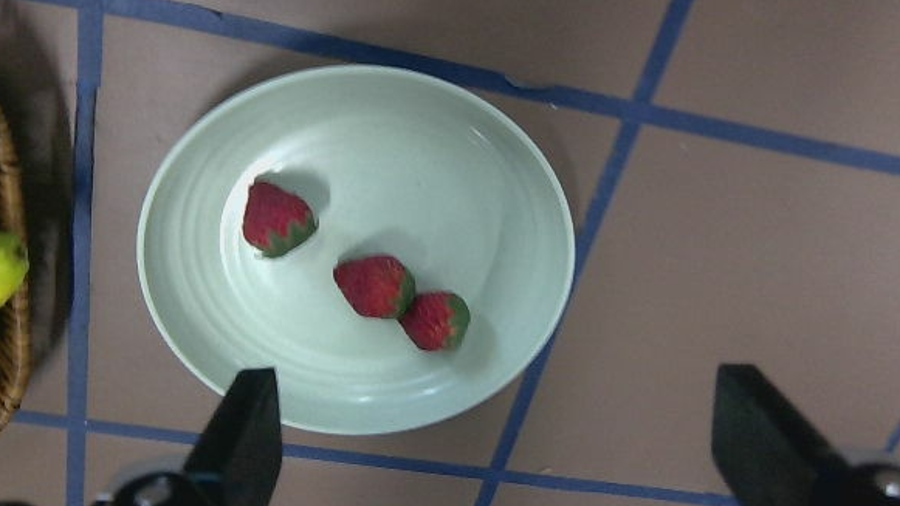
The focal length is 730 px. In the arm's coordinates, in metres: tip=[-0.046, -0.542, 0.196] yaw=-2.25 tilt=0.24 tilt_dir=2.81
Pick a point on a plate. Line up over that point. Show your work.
Plate: at (411, 170)
Going straight down, the gripper lands at: (441, 128)
Gap right in the picture ≈ -0.014 m
Gap up in the picture ≈ -0.021 m
Picture right, in the arm's axes = (cos(yaw), sin(yaw)) = (cos(-2.25), sin(-2.25)) = (-0.628, -0.778)
Picture up, in the arm's axes = (-sin(yaw), cos(yaw)) = (0.778, -0.628)
Move = gap right × picture right + gap up × picture up = -0.014 × (-0.628, -0.778) + (-0.021) × (0.778, -0.628) = (-0.008, 0.024) m
Target = tip + move = (-0.046, -0.542) + (-0.008, 0.024) = (-0.054, -0.518) m
Length of the move = √((-0.008)² + 0.024²) = 0.025 m
Lined up before the move (within 0.02 m)? 0.025 ≥ 0.02, so no
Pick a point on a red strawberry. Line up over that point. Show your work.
Red strawberry: at (377, 287)
Going straight down, the gripper lands at: (441, 128)
Gap right in the picture ≈ -0.032 m
Gap up in the picture ≈ -0.070 m
Picture right, in the arm's axes = (cos(yaw), sin(yaw)) = (cos(-2.25), sin(-2.25)) = (-0.628, -0.778)
Picture up, in the arm's axes = (-sin(yaw), cos(yaw)) = (0.778, -0.628)
Move = gap right × picture right + gap up × picture up = -0.032 × (-0.628, -0.778) + (-0.070) × (0.778, -0.628) = (-0.034, 0.069) m
Target = tip + move = (-0.046, -0.542) + (-0.034, 0.069) = (-0.080, -0.473) m
Length of the move = √((-0.034)² + 0.069²) = 0.077 m
Lined up before the move (within 0.02 m)? 0.077 ≥ 0.02, so no
